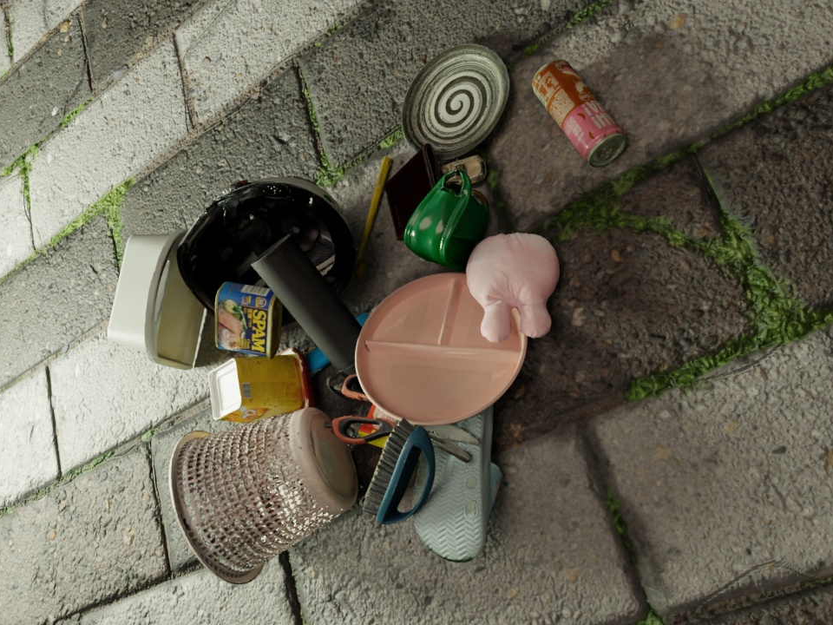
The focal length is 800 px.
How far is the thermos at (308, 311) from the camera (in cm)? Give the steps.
Opposite edges: (262, 253), (354, 373)
True span across the line of sight: about 20.8 cm
Apparent span = sqrt((354 - 262)^2 + (373 - 253)^2) = 151 px
Distance from the camera = focal length * true span / apparent span = 800 * 20.8 / 151 = 110.2 cm
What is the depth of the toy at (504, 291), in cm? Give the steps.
Opposite edges: (500, 233), (499, 342)
True span across the line of sight: about 13.9 cm
Apparent span = sqrt((500 - 499)^2 + (342 - 233)^2) = 109 px
Distance from the camera = focal length * true span / apparent span = 800 * 13.9 / 109 = 102.0 cm
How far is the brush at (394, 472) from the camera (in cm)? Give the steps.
Opposite edges: (422, 426), (387, 524)
True span across the line of sight: about 12.7 cm
Apparent span = sqrt((422 - 387)^2 + (524 - 426)^2) = 104 px
Distance from the camera = focal length * true span / apparent span = 800 * 12.7 / 104 = 97.7 cm
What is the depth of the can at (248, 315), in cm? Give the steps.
Opposite edges: (248, 285), (248, 355)
True span across the line of sight: about 10.0 cm
Apparent span = 355 - 285 = 70 px
Distance from the camera = focal length * true span / apparent span = 800 * 10.0 / 70 = 114.3 cm
